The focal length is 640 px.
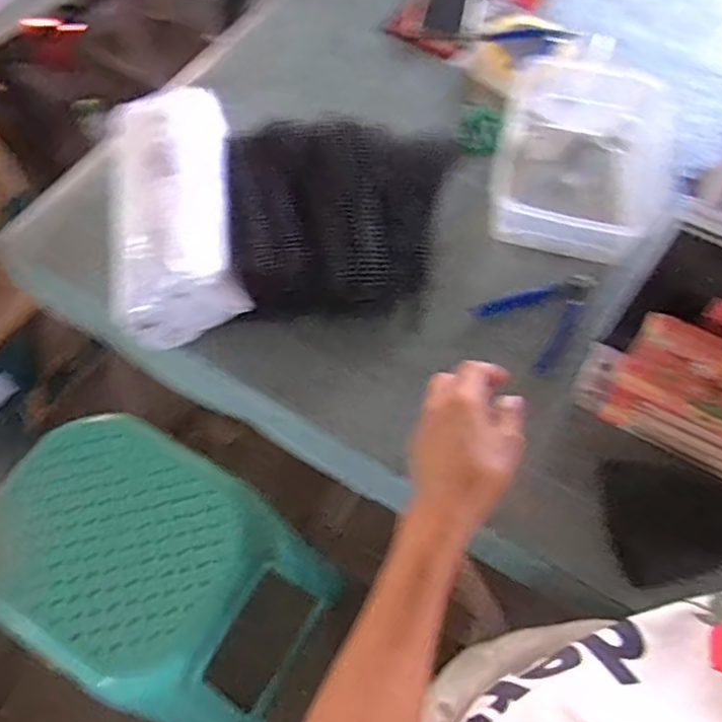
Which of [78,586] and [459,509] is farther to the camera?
[78,586]

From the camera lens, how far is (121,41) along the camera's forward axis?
1.843 metres

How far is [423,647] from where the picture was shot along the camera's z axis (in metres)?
0.353

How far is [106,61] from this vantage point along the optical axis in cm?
187.9

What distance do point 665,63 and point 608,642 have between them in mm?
786

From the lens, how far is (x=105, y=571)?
74.9 cm

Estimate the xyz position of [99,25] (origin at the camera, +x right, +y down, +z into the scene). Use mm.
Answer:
(-743, -953, 1790)

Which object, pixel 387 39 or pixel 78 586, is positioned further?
pixel 387 39

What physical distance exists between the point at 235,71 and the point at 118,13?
1239 mm

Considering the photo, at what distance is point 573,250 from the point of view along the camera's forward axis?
0.647 metres

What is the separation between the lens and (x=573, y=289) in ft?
2.094

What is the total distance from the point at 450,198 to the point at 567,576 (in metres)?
0.383

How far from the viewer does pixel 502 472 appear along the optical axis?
1.308 feet

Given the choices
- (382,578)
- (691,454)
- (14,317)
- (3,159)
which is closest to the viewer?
(382,578)

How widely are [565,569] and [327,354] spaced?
0.903ft

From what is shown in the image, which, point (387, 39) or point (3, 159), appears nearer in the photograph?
point (387, 39)

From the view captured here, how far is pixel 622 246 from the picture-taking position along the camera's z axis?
616 mm

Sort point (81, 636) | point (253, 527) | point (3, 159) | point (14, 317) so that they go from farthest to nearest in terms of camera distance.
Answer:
1. point (14, 317)
2. point (3, 159)
3. point (253, 527)
4. point (81, 636)

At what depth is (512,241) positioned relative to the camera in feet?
2.190

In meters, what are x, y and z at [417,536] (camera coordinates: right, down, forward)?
(0.033, 0.103, 0.375)

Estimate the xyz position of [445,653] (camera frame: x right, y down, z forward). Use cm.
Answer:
(7.9, 27.2, 59.6)

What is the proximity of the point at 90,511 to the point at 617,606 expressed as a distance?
596mm

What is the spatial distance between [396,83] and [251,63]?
191mm
